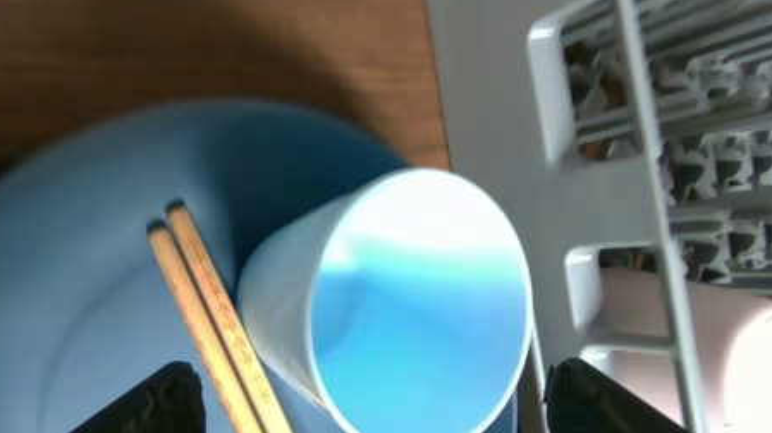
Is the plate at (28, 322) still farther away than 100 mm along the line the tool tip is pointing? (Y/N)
N
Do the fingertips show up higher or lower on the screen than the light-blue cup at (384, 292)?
lower
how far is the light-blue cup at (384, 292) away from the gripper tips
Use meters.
0.123 m
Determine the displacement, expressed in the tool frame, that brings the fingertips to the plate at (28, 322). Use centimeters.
10.4 cm to the left, 3.7 cm down, 6.3 cm forward
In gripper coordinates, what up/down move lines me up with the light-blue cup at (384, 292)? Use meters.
0.059 m down
